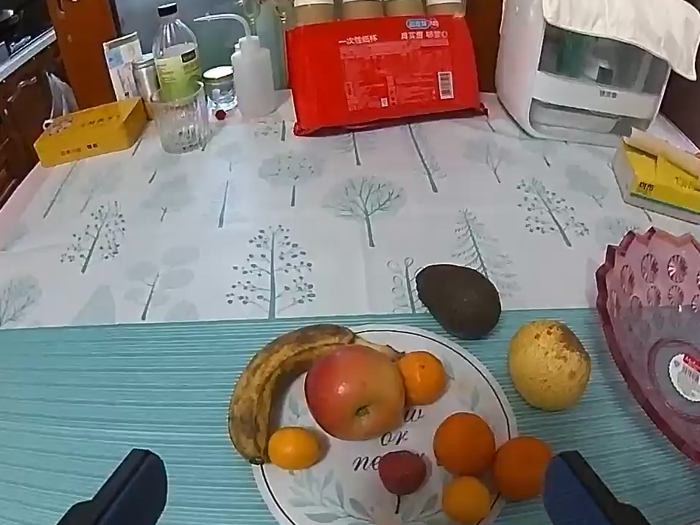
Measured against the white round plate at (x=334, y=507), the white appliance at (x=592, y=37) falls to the right in the image.
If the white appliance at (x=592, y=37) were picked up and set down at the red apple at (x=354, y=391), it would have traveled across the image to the left.
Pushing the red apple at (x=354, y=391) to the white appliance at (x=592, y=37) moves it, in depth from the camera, farther
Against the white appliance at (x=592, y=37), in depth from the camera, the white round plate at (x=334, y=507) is closer.
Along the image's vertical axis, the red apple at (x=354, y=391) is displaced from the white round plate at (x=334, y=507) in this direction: up.
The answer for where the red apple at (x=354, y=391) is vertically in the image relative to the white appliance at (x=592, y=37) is down.
